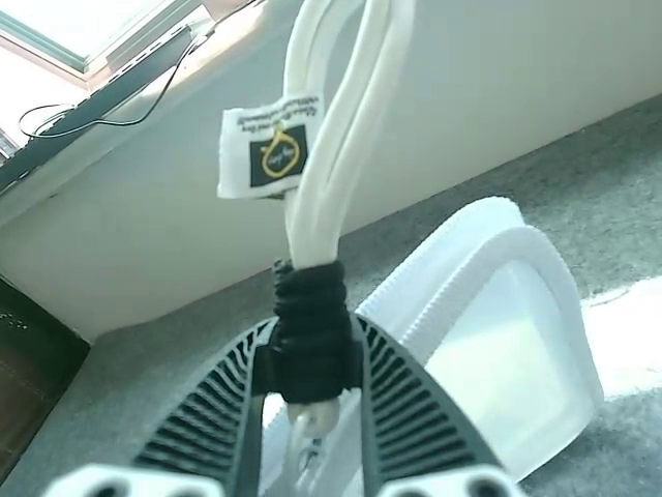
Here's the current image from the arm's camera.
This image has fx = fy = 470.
[request] Based on this photo, what's the distance between the spot at pixel 318,271 and the black binding @ 307,311? Answer in a sentence.
[reply] The distance from the spot at pixel 318,271 to the black binding @ 307,311 is 1.0cm.
[request] What is the direct line distance between the spot at pixel 312,285 and the spot at pixel 481,85? Answer in a sentence.
[reply] The distance of the spot at pixel 312,285 from the spot at pixel 481,85 is about 44.2cm.
[request] What is the depth value of the black binding @ 307,311? Tell me briefly.
[reply] The black binding @ 307,311 sits 11.2cm from the camera.
[request] I wonder if the spot at pixel 481,85 is further away from the camera than the spot at pixel 296,359. Return a boolean.
[reply] True
[request] Please identify which of the spot at pixel 119,123 and the spot at pixel 300,346 is nearest the camera. Answer in a sentence.
[reply] Between the spot at pixel 119,123 and the spot at pixel 300,346, the lens is nearest to the spot at pixel 300,346.
